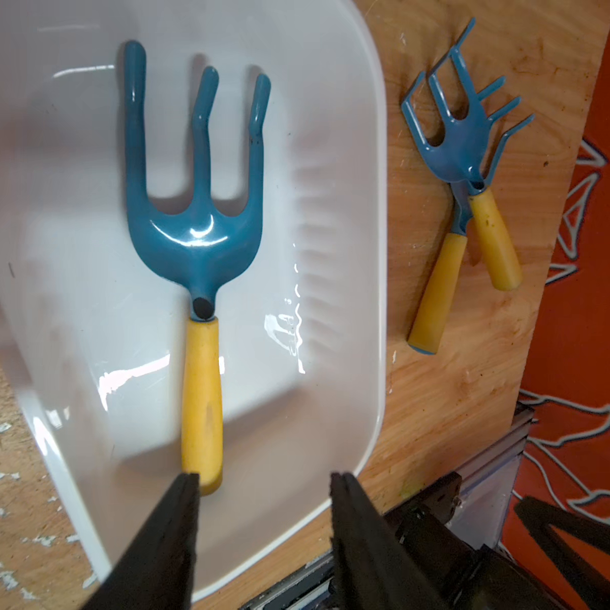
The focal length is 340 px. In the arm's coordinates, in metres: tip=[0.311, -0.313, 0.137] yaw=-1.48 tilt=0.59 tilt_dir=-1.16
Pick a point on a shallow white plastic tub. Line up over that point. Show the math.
Shallow white plastic tub: pixel (8, 74)
Spot straight below the gripper: (147, 339)
Offset right in the picture: about -0.043 m
Offset up in the picture: about 0.115 m
Picture right, in the arm's axes = (cos(yaw), sin(yaw)) = (cos(-1.48), sin(-1.48)) = (0.091, -0.996)
Picture up, in the arm's axes = (-sin(yaw), cos(yaw)) = (0.996, 0.091)
Move = offset right * picture right + offset up * picture up = -0.043 * (0.091, -0.996) + 0.115 * (0.996, 0.091) = (0.111, 0.053) m
New position = tip + move = (0.311, -0.313) + (0.111, 0.053) = (0.422, -0.260) m
Distance to move = sqrt(0.111^2 + 0.053^2) = 0.123 m
Already lined up (within 0.02 m)? 0.123 >= 0.02, so no
